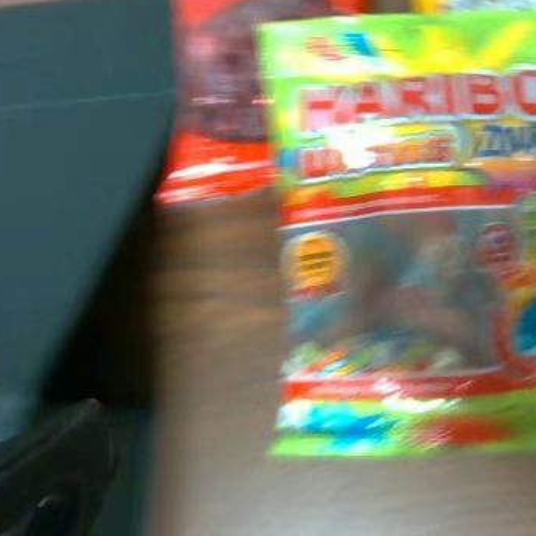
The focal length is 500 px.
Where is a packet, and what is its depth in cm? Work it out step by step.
Position in the image: (447, 179)
Edges: (446, 14), (461, 447)
Size in pixels = sqrt((461 - 446)^2 + (447 - 14)^2) = 433 px
Actual size: about 18.1 cm
Distance from the camera = focal length * actual size / size in pixels = 500 * 18.1 / 433 = 20.9 cm
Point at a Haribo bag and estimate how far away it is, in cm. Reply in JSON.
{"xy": [220, 167], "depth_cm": 24.0}
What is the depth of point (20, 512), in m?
0.073
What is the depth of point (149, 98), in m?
0.279
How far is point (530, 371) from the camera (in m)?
0.191
